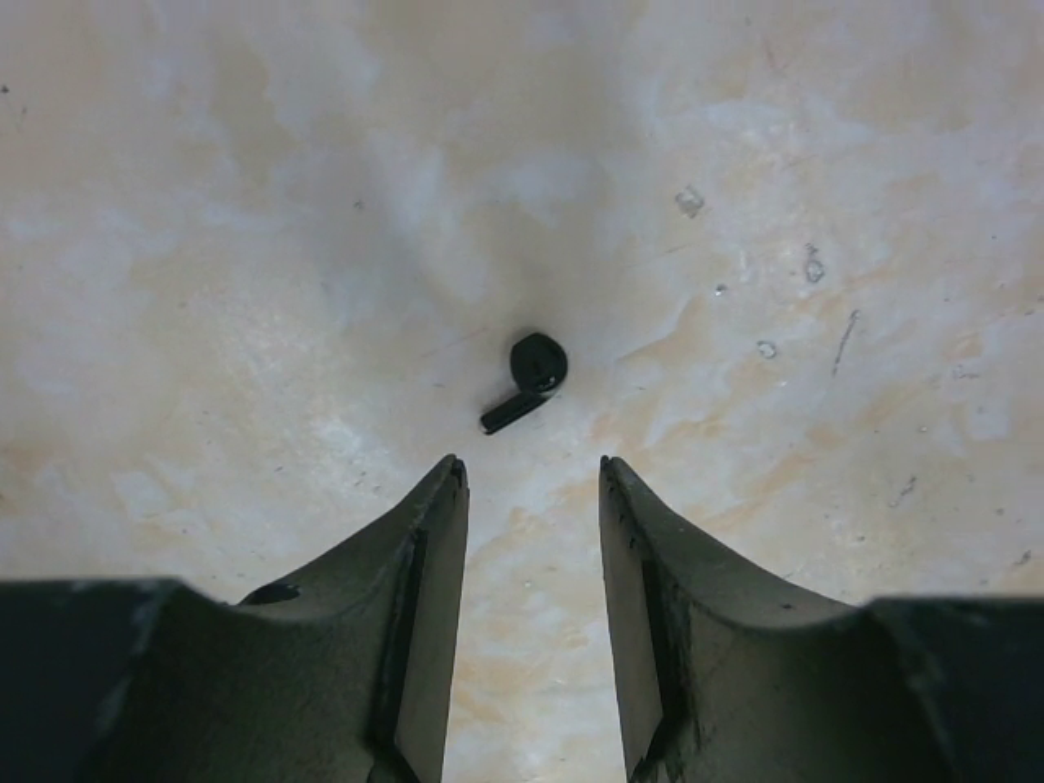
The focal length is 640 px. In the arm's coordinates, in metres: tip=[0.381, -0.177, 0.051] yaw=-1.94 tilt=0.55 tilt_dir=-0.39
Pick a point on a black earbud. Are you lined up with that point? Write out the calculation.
Black earbud: pixel (539, 358)
Spot straight below the gripper: (534, 421)
Gap right in the image ≈ 0.002 m
Gap up in the image ≈ 0.020 m
Image right, in the arm's axes = (cos(yaw), sin(yaw)) = (cos(-1.94), sin(-1.94)) = (-0.361, -0.933)
Image up, in the arm's axes = (-sin(yaw), cos(yaw)) = (0.933, -0.361)
Move = gap right × image right + gap up × image up = 0.002 × (-0.361, -0.933) + 0.020 × (0.933, -0.361) = (0.018, -0.009) m
Goal = tip + move = (0.381, -0.177) + (0.018, -0.009) = (0.399, -0.186) m
Length of the move = √(0.018² + (-0.009)²) = 0.02012 m
Lined up (within 0.02 m)? 0.02012 ≥ 0.02, so no
